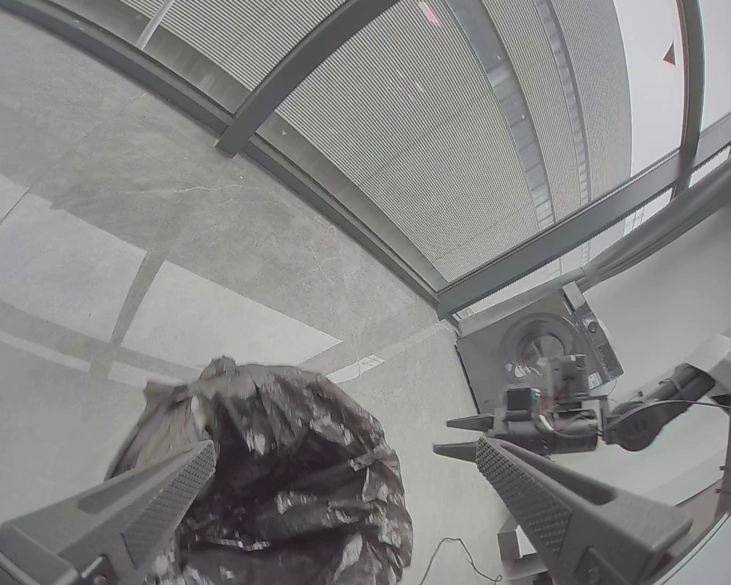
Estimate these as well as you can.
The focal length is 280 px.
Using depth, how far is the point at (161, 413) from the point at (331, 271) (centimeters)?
75.0 centimetres
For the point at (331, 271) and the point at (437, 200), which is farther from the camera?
the point at (437, 200)
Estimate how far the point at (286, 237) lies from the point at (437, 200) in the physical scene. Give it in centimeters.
72.5 centimetres
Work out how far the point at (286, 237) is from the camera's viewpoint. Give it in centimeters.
75.1 centimetres
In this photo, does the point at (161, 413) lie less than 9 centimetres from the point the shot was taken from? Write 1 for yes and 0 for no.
0
